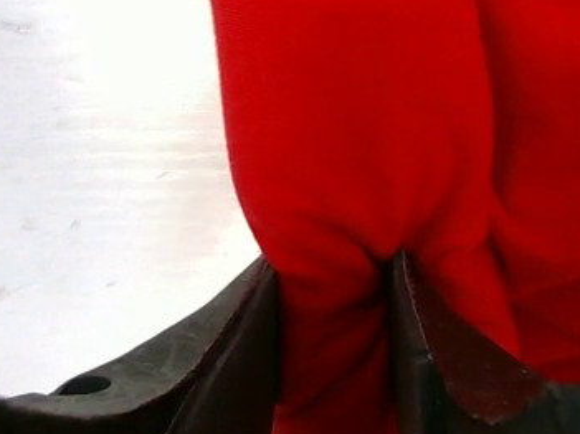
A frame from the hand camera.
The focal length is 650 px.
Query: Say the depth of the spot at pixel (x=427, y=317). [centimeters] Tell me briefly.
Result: Measured from the camera, the spot at pixel (x=427, y=317) is 10.2 cm away.
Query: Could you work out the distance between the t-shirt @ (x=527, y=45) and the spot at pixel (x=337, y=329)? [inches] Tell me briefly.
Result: The straight-line distance between the t-shirt @ (x=527, y=45) and the spot at pixel (x=337, y=329) is 2.9 in.
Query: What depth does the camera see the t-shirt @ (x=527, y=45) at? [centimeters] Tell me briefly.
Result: The t-shirt @ (x=527, y=45) sits 13.5 cm from the camera.
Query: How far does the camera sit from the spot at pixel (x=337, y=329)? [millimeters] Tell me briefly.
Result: The spot at pixel (x=337, y=329) is at a depth of 136 mm.
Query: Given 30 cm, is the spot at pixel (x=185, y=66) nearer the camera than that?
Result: Yes.
